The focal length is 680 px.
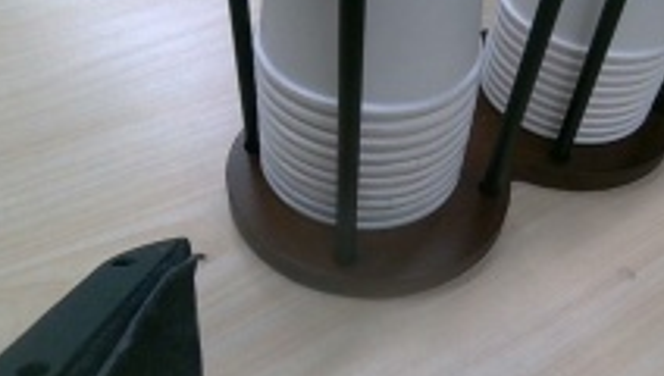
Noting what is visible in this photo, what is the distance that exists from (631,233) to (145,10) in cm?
25.3

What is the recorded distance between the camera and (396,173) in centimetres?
21.9

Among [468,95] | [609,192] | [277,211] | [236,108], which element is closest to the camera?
[468,95]

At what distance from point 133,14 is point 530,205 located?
0.714 ft

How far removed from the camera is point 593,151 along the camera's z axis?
270mm

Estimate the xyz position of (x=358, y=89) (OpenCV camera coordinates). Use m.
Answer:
(0.007, -0.025, 0.178)

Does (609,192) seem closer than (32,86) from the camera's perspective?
Yes

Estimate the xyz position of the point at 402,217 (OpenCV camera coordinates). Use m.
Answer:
(0.025, 0.011, 0.235)

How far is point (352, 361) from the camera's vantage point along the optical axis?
21.2 centimetres

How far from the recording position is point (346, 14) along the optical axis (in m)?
0.16

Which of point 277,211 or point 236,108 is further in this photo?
point 236,108

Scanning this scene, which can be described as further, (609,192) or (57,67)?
(57,67)

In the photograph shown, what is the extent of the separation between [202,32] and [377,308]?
0.18 m

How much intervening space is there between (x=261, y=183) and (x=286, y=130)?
0.117ft

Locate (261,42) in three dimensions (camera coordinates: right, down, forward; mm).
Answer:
(-21, -45, 216)

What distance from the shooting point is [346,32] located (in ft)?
0.55

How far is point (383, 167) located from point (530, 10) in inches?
3.60

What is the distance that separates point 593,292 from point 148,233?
0.526ft

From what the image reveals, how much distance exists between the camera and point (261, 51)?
216 mm

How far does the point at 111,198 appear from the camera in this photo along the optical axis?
0.26m

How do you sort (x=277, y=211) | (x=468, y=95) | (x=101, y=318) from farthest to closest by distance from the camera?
(x=277, y=211) → (x=468, y=95) → (x=101, y=318)

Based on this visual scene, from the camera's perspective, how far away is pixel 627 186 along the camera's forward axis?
0.898 ft

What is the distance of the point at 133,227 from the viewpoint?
251 mm
